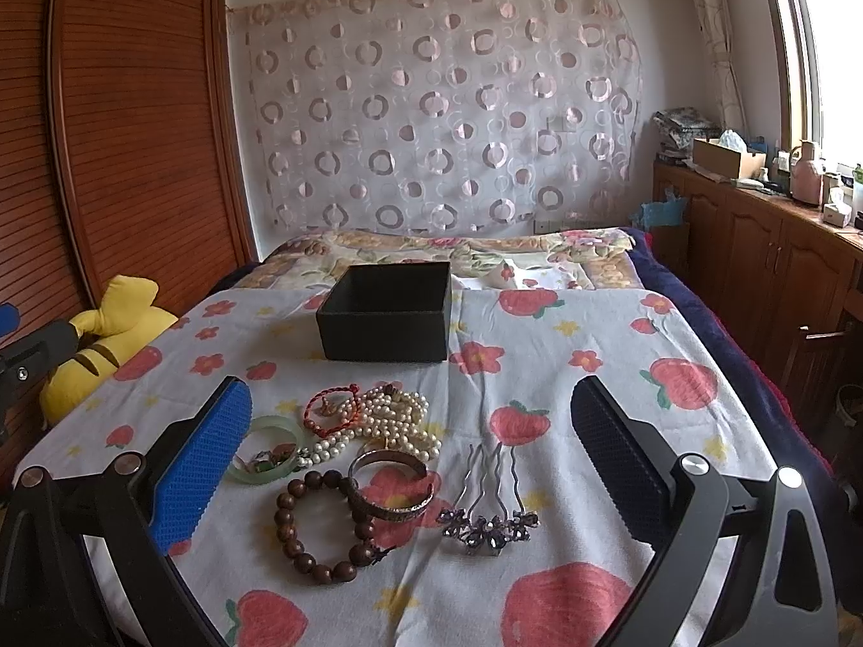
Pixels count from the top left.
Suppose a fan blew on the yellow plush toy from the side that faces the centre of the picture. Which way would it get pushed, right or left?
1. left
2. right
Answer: 1.
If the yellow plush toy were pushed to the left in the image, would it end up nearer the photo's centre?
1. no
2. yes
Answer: 1.
